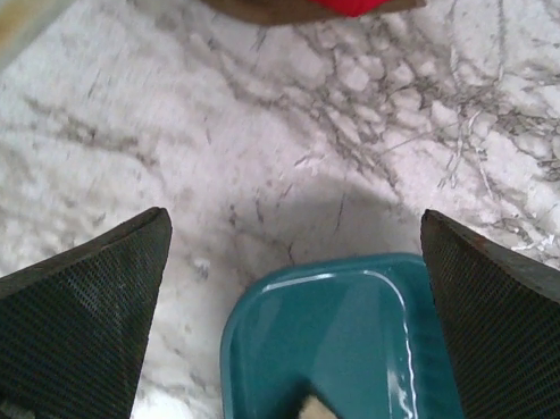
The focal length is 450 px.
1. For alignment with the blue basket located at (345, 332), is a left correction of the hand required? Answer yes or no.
No
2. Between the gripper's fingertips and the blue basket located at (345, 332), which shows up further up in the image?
The gripper's fingertips
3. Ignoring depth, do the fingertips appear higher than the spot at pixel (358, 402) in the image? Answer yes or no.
Yes
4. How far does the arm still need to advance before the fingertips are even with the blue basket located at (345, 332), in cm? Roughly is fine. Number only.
3
